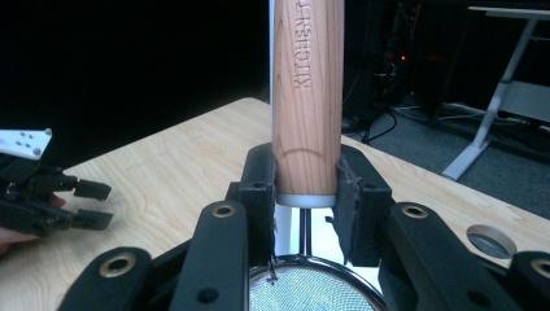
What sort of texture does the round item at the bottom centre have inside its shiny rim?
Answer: A fine metal mesh
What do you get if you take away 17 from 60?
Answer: Forty-three (43)
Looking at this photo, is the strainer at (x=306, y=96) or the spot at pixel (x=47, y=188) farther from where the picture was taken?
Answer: the spot at pixel (x=47, y=188)
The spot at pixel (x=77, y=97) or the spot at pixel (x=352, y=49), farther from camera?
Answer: the spot at pixel (x=352, y=49)
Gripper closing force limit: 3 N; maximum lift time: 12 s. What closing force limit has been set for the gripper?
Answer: The gripper's closing force limit is 3 N.
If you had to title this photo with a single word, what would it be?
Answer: Grasp
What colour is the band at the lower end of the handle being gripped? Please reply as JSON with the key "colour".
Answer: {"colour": "white"}
